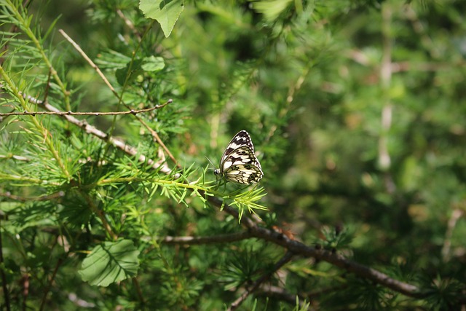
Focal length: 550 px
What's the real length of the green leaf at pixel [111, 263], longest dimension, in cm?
Taking its longest dimension, the green leaf at pixel [111, 263] measures about 3.7 cm.

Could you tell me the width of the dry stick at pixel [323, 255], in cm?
The estimated width of the dry stick at pixel [323, 255] is 0.6 cm.

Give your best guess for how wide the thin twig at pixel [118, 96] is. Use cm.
The width of the thin twig at pixel [118, 96] is 0.2 cm.

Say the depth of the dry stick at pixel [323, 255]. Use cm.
The estimated depth of the dry stick at pixel [323, 255] from the camera is 35.4 cm.

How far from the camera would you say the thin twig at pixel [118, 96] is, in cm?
The depth at the thin twig at pixel [118, 96] is 31.2 cm.

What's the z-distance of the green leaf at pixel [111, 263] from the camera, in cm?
Relative to the camera, the green leaf at pixel [111, 263] sits at a depth of 32.3 cm.

